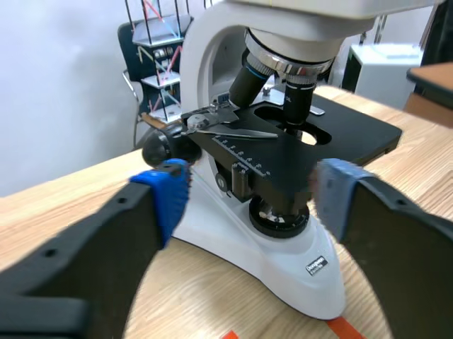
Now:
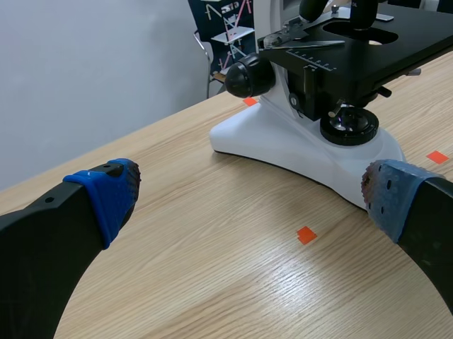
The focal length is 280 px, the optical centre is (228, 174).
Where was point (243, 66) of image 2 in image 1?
[165, 137]
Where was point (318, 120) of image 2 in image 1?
[247, 202]
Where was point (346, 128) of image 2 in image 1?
[276, 218]
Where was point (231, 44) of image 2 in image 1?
[162, 88]
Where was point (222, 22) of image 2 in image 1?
[154, 65]
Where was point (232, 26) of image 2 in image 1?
[164, 70]
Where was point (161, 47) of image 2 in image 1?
[84, 81]
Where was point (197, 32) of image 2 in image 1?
[126, 72]
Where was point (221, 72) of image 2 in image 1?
[150, 114]
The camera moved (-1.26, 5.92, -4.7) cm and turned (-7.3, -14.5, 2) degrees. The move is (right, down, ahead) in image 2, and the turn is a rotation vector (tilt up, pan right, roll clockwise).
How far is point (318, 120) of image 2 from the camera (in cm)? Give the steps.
Same point in image 1: (247, 202)
Lens distortion: small
With the camera's turn undone = (247, 202) rotated by (7.3, 14.5, -2) degrees = (321, 165)
Shift in y = 165 - 120 = 45 px
Pixels from centre = 165 - 174 = -9 px
Depth = (focal length * move down - pixels from centre * move ahead) / shift = (280 * 5.92 - (-9) * (-4.7)) / 45 = (1657.6 - 42.3) / 45 = 1615.3 / 45 = 35.9 cm
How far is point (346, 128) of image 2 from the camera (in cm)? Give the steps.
Same point in image 1: (276, 218)
Lens distortion: small
With the camera's turn undone = (276, 218) rotated by (7.3, 14.5, -2) degrees = (354, 181)
Shift in y = 181 - 128 = 53 px
Pixels from centre = 181 - 174 = 7 px
Depth = (focal length * move down - pixels from centre * move ahead) / shift = (280 * 5.92 - 7 * (-4.7)) / 53 = (1657.6 - (-32.9)) / 53 = 1690.5 / 53 = 31.9 cm
